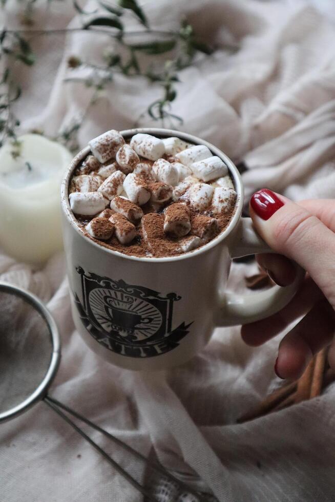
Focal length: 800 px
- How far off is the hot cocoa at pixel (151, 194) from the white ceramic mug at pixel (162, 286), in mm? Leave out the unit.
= 44
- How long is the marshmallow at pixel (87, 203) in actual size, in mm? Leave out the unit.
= 17
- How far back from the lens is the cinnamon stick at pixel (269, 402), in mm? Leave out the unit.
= 458
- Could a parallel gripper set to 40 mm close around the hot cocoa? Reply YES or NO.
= NO
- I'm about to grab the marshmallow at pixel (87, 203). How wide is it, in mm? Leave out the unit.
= 11
